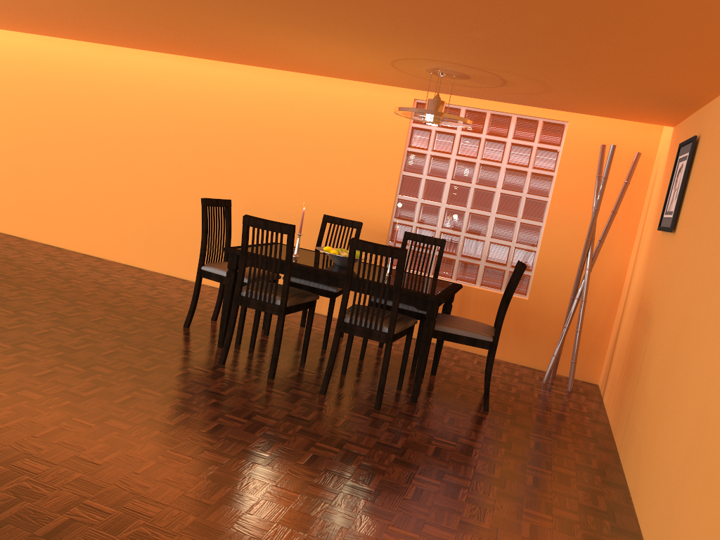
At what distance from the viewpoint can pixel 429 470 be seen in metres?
2.50

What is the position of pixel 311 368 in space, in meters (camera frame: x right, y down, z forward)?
(-0.27, 0.55, 3.49)

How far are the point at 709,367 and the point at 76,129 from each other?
513 centimetres

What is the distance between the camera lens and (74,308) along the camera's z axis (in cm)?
378

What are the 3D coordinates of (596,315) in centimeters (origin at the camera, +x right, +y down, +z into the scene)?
(162, 31, 427)

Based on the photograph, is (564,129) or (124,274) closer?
(564,129)

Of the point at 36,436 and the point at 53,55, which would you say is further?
the point at 53,55

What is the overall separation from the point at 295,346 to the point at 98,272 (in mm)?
1966

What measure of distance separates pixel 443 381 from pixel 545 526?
1524mm

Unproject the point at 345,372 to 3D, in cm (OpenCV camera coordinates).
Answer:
(-8, 57, 350)

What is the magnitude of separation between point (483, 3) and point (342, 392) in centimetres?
196

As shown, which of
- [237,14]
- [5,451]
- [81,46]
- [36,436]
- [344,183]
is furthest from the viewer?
[81,46]

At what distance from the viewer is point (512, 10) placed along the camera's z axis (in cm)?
205

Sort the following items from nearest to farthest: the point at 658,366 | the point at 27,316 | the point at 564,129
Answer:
the point at 658,366 < the point at 27,316 < the point at 564,129

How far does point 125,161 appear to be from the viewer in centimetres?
525

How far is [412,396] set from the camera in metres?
3.24

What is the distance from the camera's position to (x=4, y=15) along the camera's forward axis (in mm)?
4236

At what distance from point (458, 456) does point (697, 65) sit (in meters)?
1.79

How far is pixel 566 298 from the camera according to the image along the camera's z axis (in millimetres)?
4316

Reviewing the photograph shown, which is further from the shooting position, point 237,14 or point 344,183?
point 344,183

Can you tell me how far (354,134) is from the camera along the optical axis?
4653mm

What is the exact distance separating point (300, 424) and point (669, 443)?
1444 millimetres

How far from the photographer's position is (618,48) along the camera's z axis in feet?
7.42
